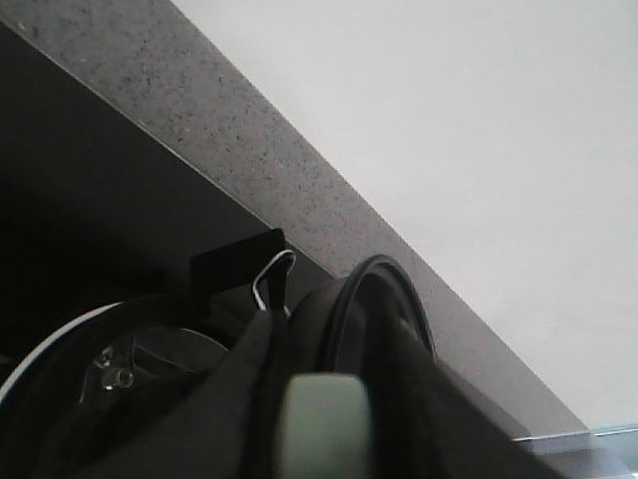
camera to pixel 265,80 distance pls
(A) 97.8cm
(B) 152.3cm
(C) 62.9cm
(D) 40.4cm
(D)
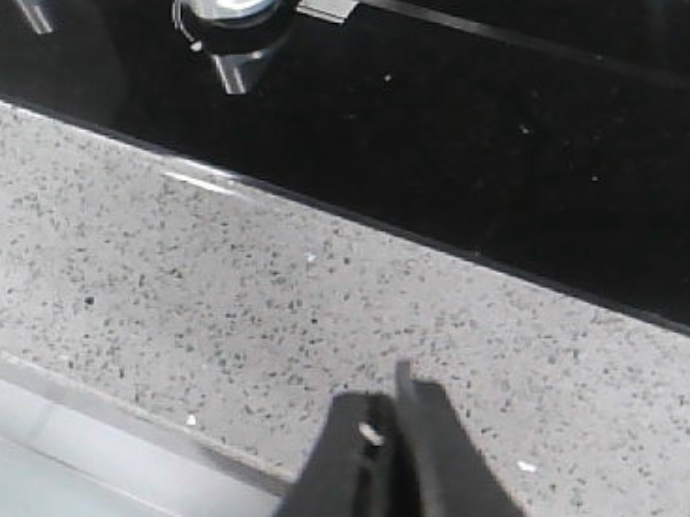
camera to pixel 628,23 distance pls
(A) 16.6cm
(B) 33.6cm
(B)
